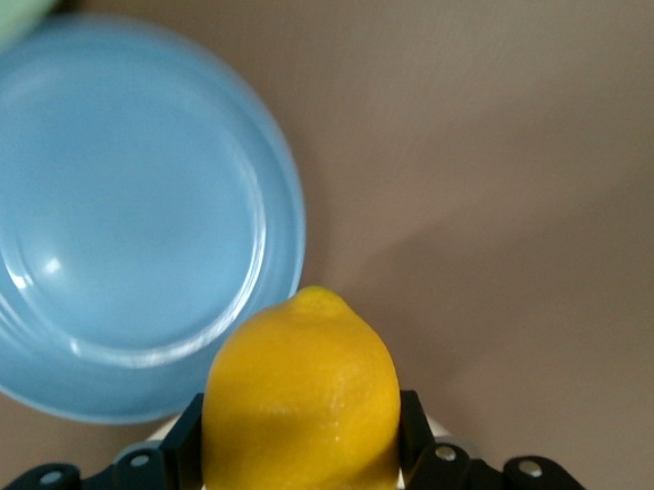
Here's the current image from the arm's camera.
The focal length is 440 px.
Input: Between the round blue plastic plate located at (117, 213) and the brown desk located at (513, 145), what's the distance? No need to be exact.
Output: That's roughly 22 centimeters.
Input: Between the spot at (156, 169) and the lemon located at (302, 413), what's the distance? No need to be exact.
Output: That's roughly 17 centimeters.
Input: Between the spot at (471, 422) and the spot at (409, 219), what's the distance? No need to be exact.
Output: That's roughly 13 centimeters.
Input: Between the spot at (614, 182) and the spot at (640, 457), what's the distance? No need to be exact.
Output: That's roughly 17 centimeters.
